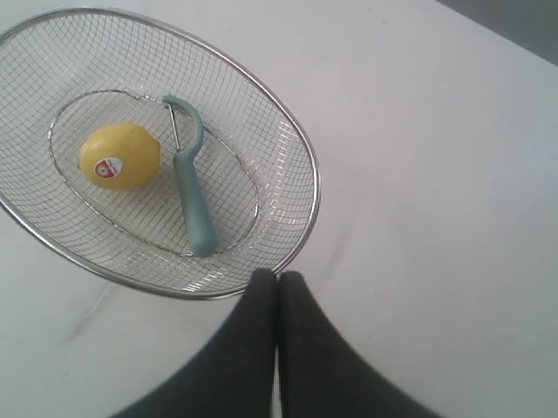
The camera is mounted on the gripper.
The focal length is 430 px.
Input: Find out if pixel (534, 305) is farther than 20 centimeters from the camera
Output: yes
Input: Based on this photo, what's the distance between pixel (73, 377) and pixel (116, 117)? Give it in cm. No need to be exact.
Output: 24
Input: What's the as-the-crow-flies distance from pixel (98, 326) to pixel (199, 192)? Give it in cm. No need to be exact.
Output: 14
